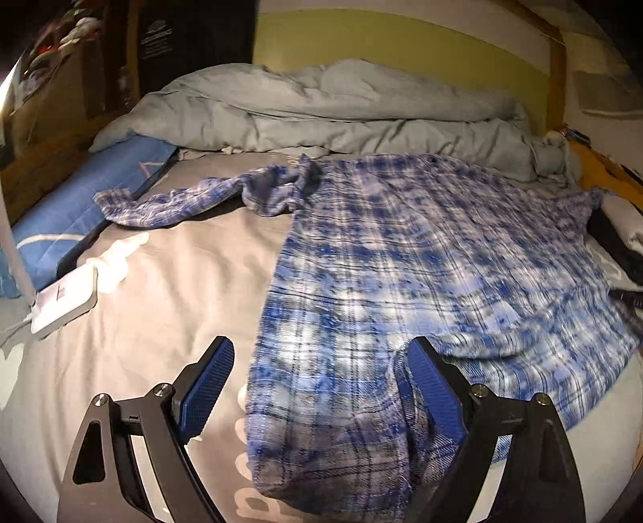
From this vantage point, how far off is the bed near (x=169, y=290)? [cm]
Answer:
Roughly 22.3 cm.
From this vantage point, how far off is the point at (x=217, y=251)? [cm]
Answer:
Roughly 27.1 cm.
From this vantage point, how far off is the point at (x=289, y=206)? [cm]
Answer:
Roughly 33.8 cm.
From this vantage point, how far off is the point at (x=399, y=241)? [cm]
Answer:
Roughly 30.7 cm.
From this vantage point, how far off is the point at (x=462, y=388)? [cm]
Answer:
Roughly 7.0 cm.
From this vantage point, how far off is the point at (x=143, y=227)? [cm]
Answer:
Roughly 31.8 cm.
